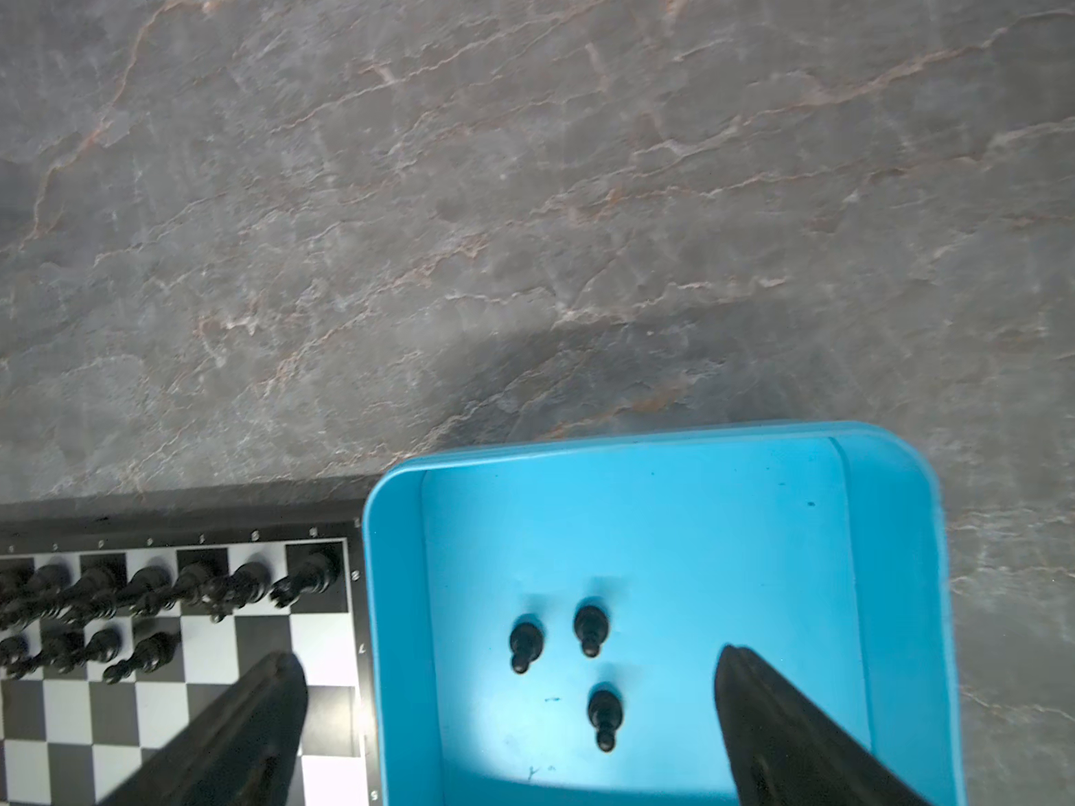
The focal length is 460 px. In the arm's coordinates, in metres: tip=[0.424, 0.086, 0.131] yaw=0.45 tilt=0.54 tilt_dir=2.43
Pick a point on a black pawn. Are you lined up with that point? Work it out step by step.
Black pawn: pixel (588, 622)
Where the gripper would land: (561, 535)
Gap right in the picture ≈ 0.012 m
Gap up in the picture ≈ -0.032 m
Picture right, in the arm's axes = (cos(yaw), sin(yaw)) = (cos(0.45), sin(0.45)) = (0.900, 0.435)
Picture up, in the arm's axes = (-sin(yaw), cos(yaw)) = (-0.435, 0.900)
Move = gap right × picture right + gap up × picture up = 0.012 × (0.900, 0.435) + (-0.032) × (-0.435, 0.900) = (0.025, -0.024) m
Target = tip + move = (0.424, 0.086) + (0.025, -0.024) = (0.449, 0.062) m
Length of the move = √(0.025² + (-0.024)²) = 0.035 m
Lined up (within 0.02 m)? 0.035 ≥ 0.02, so no
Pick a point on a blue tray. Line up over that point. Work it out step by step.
Blue tray: pixel (758, 536)
Where the gripper would land: (561, 535)
Gap right in the picture ≈ 0.081 m
Gap up in the picture ≈ 0.003 m
Picture right, in the arm's axes = (cos(yaw), sin(yaw)) = (cos(0.45), sin(0.45)) = (0.900, 0.435)
Picture up, in the arm's axes = (-sin(yaw), cos(yaw)) = (-0.435, 0.900)
Move = gap right × picture right + gap up × picture up = 0.081 × (0.900, 0.435) + 0.003 × (-0.435, 0.900) = (0.072, 0.038) m
Target = tip + move = (0.424, 0.086) + (0.072, 0.038) = (0.496, 0.124) m
Length of the move = √(0.072² + 0.038²) = 0.081 m
Lined up before the move (within 0.02 m)? 0.081 ≥ 0.02, so no
